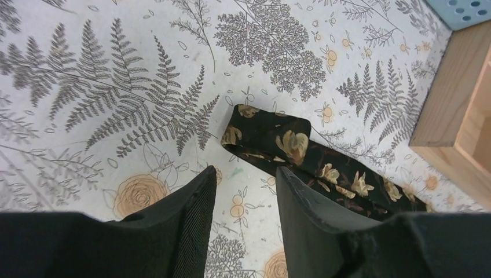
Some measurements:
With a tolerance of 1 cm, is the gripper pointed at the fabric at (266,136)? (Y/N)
N
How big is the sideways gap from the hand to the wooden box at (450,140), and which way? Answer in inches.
About 8.4 in to the right.
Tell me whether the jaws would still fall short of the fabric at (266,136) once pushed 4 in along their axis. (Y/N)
N
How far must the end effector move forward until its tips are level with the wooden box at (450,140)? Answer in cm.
8.7 cm ahead.
